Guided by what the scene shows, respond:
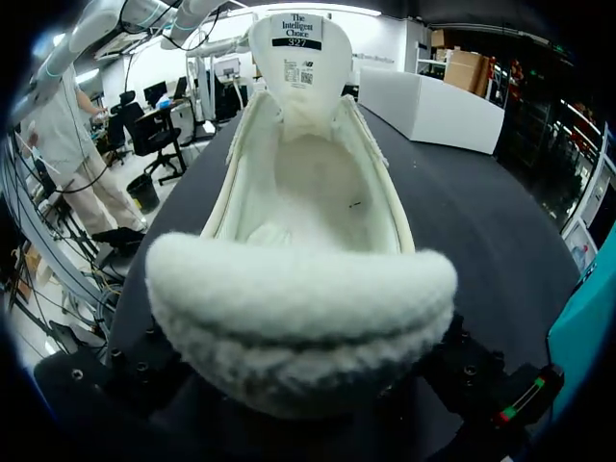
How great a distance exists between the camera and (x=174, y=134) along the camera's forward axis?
1438mm

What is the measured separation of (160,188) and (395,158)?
2.12 m

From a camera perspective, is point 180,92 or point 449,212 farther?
point 180,92

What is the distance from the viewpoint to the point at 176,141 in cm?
145.1

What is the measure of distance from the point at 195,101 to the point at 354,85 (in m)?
1.54

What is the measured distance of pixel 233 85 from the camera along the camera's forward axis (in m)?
3.05

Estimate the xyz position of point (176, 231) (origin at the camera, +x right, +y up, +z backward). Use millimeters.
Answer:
(-137, -5, -177)

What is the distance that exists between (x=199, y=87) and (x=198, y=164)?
197.5 centimetres

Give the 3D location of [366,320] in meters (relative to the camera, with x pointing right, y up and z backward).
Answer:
(0.014, -0.023, -0.045)

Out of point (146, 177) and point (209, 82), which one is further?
point (209, 82)

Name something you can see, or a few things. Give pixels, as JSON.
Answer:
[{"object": "tongue", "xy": [299, 58]}, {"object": "shoe", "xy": [308, 192]}]

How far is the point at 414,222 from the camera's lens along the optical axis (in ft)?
0.60

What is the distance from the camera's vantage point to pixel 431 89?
0.871ft

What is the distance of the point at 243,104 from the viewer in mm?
3401

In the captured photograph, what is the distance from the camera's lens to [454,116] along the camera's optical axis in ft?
0.99

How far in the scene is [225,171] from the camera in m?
0.26

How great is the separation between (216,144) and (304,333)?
387 mm

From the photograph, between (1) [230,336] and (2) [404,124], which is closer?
(1) [230,336]
